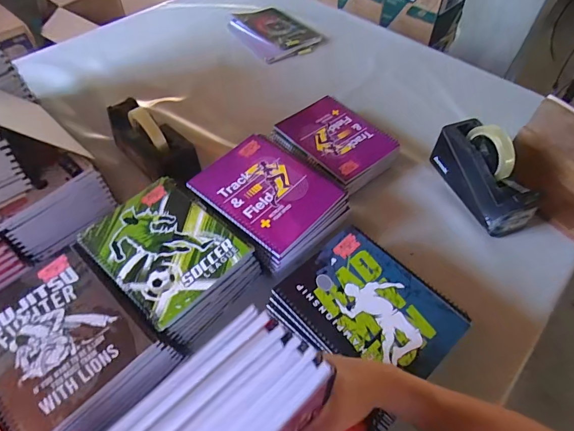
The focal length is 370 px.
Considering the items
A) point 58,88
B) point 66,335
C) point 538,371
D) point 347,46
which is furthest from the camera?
point 538,371

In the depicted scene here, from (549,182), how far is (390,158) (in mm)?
303

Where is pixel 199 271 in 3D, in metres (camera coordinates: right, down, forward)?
(-0.114, 0.074, 0.492)

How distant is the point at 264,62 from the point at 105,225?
1.913 ft

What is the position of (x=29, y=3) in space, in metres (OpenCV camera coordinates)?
(-1.385, -1.141, 2.045)

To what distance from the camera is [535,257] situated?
1.978 ft

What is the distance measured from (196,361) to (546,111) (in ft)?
2.371

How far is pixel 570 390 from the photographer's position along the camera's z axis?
118.9cm

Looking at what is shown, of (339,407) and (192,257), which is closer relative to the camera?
(339,407)

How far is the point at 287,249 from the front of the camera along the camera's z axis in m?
0.514

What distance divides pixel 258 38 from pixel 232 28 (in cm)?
11.3

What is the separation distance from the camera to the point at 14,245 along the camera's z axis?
0.571 m

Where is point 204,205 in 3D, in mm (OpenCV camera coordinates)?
(-121, -15, 554)

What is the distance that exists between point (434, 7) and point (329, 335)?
1.454 m

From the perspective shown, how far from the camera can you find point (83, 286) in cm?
48.0

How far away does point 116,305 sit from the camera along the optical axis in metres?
0.465

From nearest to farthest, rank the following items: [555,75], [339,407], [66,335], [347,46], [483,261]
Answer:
[339,407] → [66,335] → [483,261] → [347,46] → [555,75]

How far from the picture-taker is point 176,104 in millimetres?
839

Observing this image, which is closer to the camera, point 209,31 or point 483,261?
point 483,261

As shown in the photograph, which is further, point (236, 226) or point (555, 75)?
point (555, 75)

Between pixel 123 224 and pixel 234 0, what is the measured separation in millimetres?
809

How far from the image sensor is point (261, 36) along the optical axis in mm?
921

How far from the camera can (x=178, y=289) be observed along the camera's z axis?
18.79 inches
